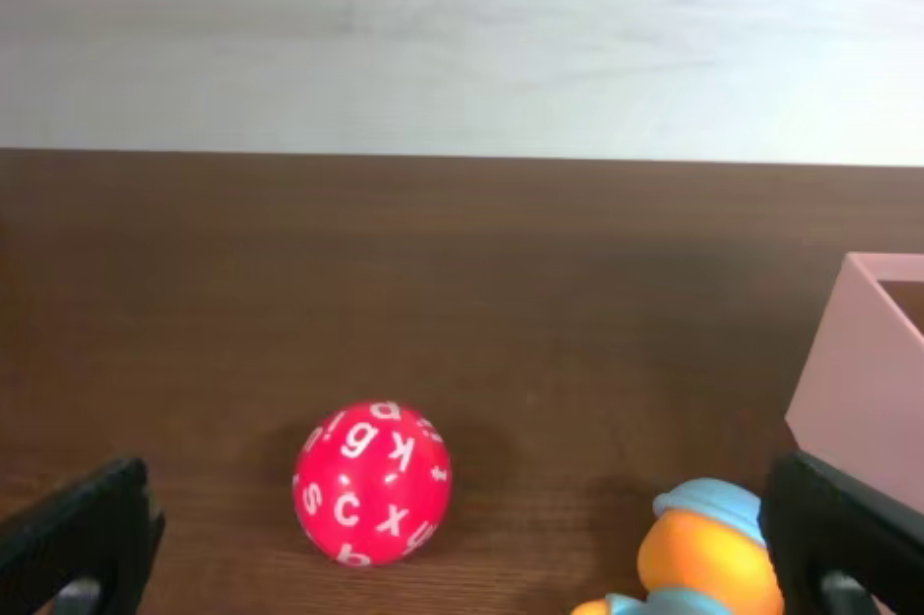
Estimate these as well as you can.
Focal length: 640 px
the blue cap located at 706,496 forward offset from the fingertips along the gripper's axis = 10.4 centimetres
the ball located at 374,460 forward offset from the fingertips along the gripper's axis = 11.2 centimetres
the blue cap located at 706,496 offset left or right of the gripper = right 9.0 centimetres
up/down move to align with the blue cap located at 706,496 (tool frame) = down 11.0 centimetres
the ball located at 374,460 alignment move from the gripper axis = left 3.4 centimetres; down 10.0 centimetres
